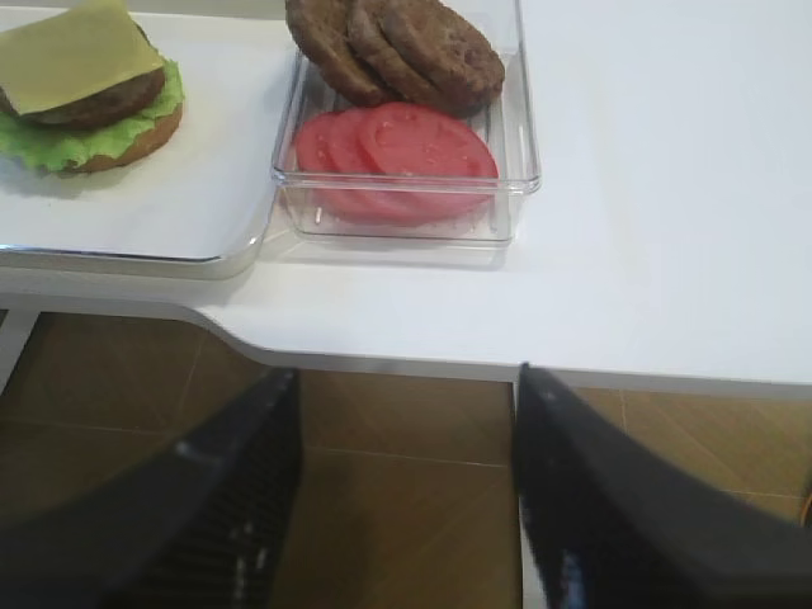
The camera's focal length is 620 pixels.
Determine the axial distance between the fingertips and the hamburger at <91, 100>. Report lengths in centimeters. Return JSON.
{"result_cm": 25.1}
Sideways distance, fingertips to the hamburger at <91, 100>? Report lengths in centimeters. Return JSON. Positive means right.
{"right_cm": -17.1}
